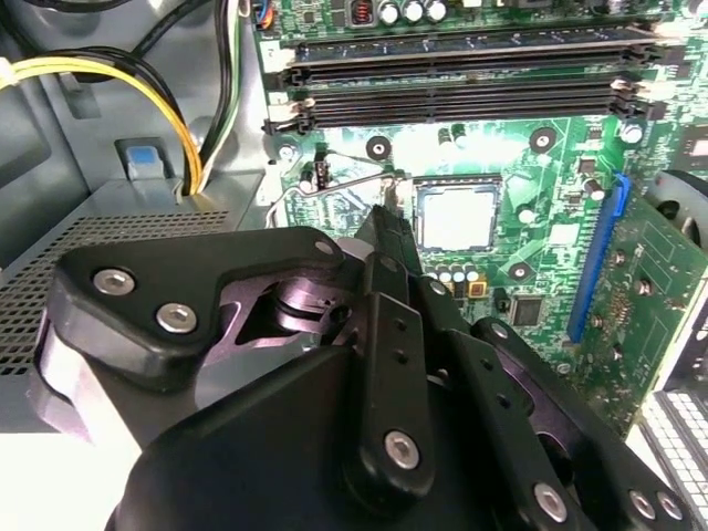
[request] I want to know how far the spot at pixel (x=242, y=407) is from the spot at pixel (x=231, y=279).
(A) 30 mm
(B) 53 mm
[reply] (A) 30 mm
[request] Estimate the distance between the camera and the spot at pixel (x=252, y=155).
(A) 221 mm
(B) 402 mm
[reply] (A) 221 mm
[request] What's the depth of the spot at pixel (x=20, y=47) in this frame?
(A) 194 mm
(B) 291 mm
[reply] (A) 194 mm
[request] the depth at the spot at pixel (x=242, y=407)?
(A) 67 mm
(B) 118 mm
[reply] (A) 67 mm
[request] When you look at this photo, can you tell me which of the two, the spot at pixel (x=55, y=209) or the spot at pixel (x=699, y=217), is positioned farther away from the camera that took it?
(A) the spot at pixel (x=55, y=209)
(B) the spot at pixel (x=699, y=217)
[reply] (A) the spot at pixel (x=55, y=209)
